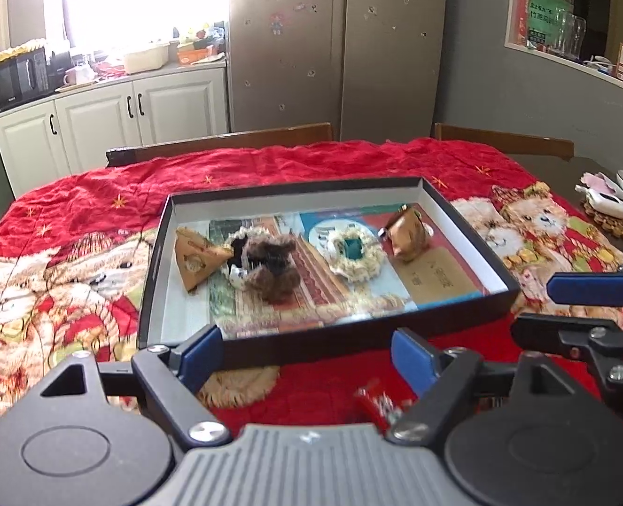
How far away does the point at (x=230, y=81) sit from the point where this was shot?
Answer:
It's about 120.2 cm away.
So how far away from us is the quilt located at (x=267, y=165) in this picture?
Answer:
51.9 cm.
The tray located at (x=470, y=229) to the quilt located at (x=267, y=165), how far?
Answer:
It comes to 31.3 cm.
Range to the tray located at (x=470, y=229)?
Answer:
It's roughly 34.5 cm from the lens.
